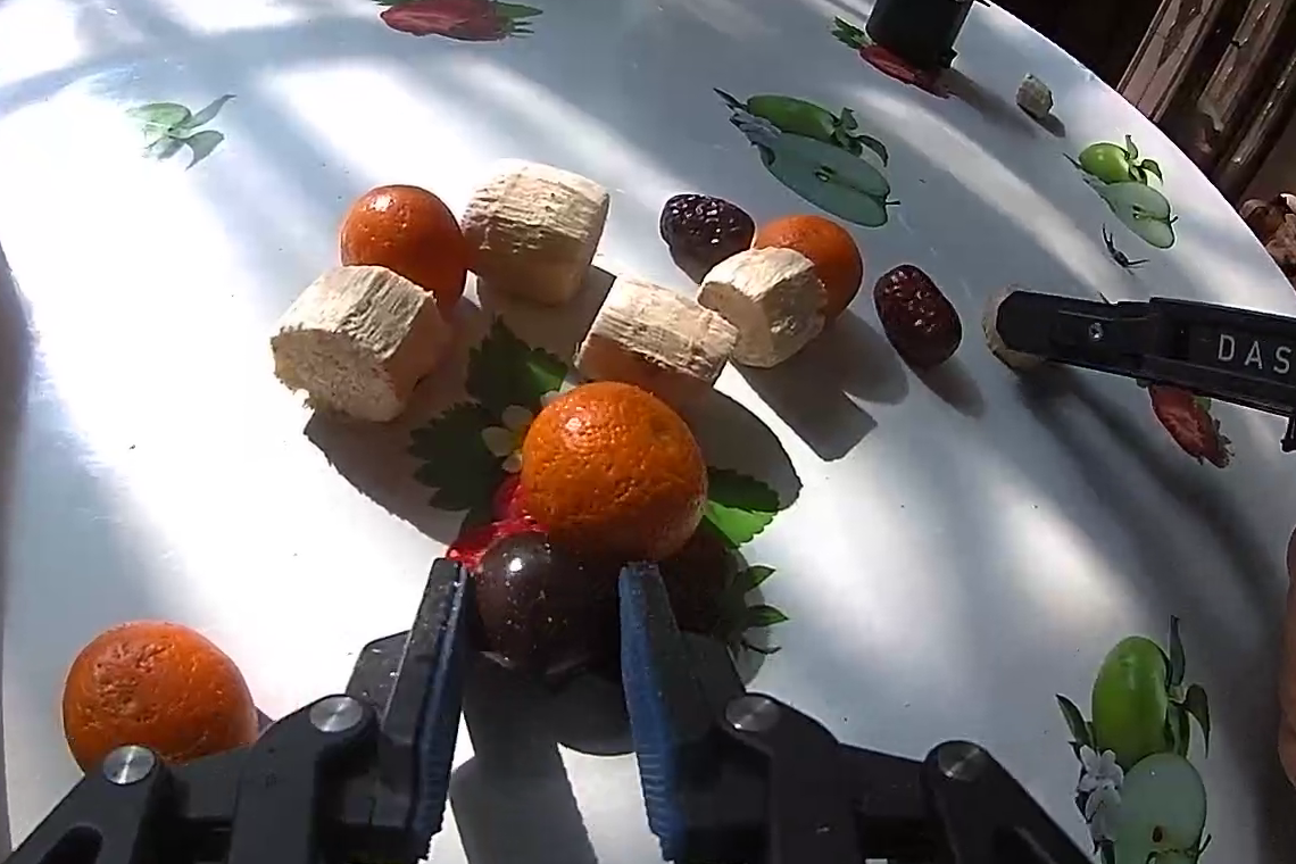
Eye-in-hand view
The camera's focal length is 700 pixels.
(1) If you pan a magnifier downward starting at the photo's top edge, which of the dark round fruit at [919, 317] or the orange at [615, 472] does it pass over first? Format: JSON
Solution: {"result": "the dark round fruit"}
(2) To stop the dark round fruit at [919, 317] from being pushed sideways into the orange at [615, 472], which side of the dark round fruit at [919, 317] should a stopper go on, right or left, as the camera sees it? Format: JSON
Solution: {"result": "left"}
